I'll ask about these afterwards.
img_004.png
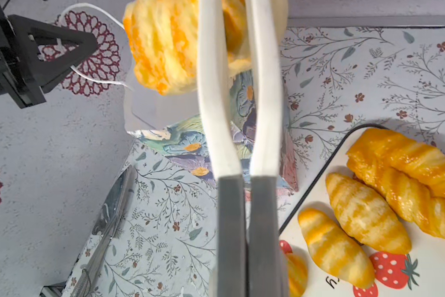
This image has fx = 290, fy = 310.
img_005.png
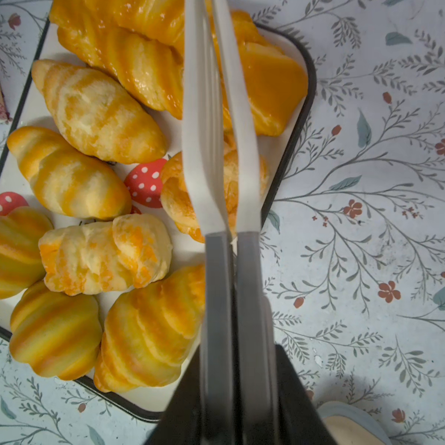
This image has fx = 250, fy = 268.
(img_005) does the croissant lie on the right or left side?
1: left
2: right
1
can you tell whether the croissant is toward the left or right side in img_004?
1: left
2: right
2
